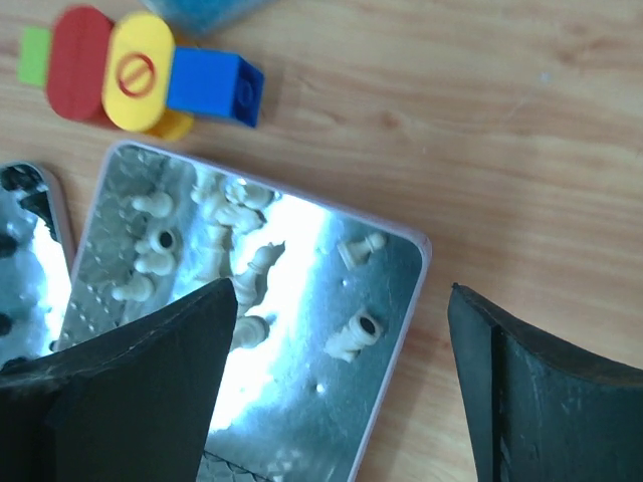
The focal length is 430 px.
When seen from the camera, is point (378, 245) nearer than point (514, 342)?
No

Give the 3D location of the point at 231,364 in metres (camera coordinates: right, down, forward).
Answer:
(-0.054, 0.074, 0.266)

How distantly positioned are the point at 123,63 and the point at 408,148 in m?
0.162

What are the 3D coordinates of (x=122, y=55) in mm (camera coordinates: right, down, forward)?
(-108, -101, 242)

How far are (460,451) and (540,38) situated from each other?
22.6 cm

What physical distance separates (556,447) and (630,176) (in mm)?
194

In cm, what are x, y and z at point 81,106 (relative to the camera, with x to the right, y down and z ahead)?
(-13.3, -7.5, 25.1)

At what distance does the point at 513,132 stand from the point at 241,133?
6.03 inches

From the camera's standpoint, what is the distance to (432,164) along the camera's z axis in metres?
0.230

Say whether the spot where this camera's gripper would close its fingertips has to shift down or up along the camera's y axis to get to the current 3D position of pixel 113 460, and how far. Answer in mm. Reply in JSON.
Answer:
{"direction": "down", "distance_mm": 21}

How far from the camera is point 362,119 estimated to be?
0.783ft

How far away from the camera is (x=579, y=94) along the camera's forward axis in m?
0.208

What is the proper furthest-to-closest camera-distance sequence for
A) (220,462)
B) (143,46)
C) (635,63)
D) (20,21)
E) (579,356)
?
1. (20,21)
2. (220,462)
3. (143,46)
4. (635,63)
5. (579,356)

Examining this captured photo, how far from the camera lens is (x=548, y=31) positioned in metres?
0.211

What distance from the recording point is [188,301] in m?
0.128

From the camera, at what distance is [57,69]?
253mm

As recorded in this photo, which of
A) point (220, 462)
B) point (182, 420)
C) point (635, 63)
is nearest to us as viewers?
point (182, 420)

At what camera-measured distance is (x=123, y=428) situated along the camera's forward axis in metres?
0.081

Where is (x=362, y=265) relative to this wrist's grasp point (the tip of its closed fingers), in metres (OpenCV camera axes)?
(0.016, -0.003, 0.091)

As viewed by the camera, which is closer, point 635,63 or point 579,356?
point 579,356

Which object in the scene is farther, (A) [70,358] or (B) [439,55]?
(B) [439,55]

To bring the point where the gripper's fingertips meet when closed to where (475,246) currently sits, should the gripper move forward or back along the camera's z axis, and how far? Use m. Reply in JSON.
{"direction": "forward", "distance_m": 0.076}

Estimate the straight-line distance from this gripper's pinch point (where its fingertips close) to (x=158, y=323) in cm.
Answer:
6.2

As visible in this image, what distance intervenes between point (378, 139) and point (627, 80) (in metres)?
0.129

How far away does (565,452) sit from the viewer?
6.3 cm

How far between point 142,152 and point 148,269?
0.225 feet

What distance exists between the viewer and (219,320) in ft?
0.440
